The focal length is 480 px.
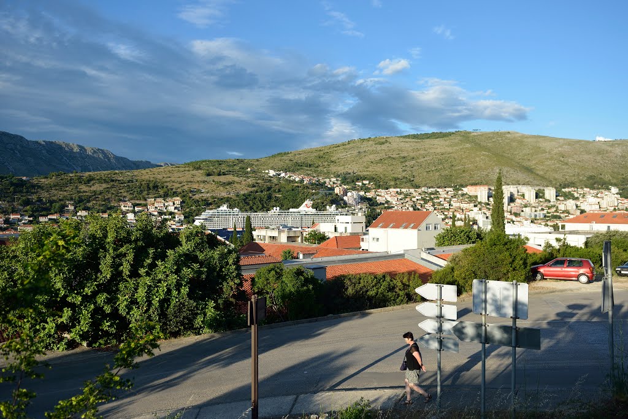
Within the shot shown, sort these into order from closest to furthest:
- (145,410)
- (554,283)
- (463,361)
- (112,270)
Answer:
(145,410) < (463,361) < (112,270) < (554,283)

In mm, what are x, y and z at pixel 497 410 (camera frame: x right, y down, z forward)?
(2687, 2943, 7070)

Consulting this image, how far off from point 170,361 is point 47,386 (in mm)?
2368

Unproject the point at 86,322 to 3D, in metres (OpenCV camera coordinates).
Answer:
(-5.13, 2.54, 10.88)

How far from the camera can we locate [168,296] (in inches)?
468

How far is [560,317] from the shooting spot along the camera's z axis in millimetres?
13812

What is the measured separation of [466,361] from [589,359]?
2.41 meters

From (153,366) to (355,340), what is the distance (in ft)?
15.2

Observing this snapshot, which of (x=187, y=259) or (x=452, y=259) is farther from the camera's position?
(x=452, y=259)

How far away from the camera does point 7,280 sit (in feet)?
35.3

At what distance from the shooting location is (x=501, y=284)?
6.56m

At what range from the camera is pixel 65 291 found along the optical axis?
10.8m

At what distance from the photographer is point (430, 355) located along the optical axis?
10281 mm

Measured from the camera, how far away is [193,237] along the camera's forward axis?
13.7 m

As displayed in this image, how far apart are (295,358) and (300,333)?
228 centimetres

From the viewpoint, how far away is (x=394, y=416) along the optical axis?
22.8 feet

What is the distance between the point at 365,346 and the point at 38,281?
7.64 meters

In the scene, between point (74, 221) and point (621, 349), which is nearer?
point (621, 349)

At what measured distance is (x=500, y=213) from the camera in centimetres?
4362

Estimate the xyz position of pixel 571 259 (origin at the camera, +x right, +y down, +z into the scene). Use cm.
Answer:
(1124, 217, 2111)

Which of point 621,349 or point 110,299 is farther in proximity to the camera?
point 110,299

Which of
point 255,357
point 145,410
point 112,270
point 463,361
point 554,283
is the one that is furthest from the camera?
point 554,283

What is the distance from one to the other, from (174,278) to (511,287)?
8.04 m
